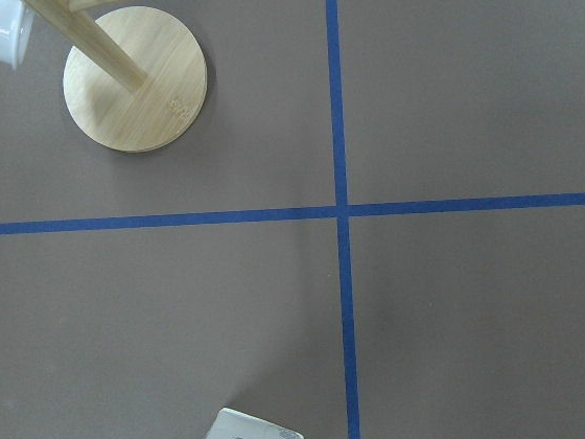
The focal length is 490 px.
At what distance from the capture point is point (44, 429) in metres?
0.419

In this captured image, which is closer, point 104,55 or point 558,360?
point 104,55

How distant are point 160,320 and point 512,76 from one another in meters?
0.365

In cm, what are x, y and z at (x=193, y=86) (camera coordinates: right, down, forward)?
(-8.5, -11.5, 41.6)

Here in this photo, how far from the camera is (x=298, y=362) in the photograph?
0.412 m

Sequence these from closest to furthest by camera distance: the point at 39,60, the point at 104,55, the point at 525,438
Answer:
the point at 104,55 < the point at 525,438 < the point at 39,60

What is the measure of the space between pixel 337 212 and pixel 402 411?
0.173 meters

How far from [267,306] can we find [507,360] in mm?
202

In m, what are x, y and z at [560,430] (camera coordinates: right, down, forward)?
(0.218, 0.171, 0.399)

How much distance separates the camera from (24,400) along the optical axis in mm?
421

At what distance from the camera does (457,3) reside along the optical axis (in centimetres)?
42.0

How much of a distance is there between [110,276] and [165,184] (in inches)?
3.71

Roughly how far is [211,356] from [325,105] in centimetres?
23.8

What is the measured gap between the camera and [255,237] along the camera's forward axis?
0.418 meters

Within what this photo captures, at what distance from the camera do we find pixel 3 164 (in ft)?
1.418

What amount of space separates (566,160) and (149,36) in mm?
368

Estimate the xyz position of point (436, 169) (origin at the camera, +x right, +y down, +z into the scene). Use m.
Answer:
(0.121, -0.042, 0.414)

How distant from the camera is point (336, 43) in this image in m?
0.423

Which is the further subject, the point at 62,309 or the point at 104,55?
the point at 62,309

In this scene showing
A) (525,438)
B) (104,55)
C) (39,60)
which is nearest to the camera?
(104,55)

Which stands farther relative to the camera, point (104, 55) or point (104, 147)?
point (104, 147)

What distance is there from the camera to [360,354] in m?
0.410

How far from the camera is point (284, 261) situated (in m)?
0.416
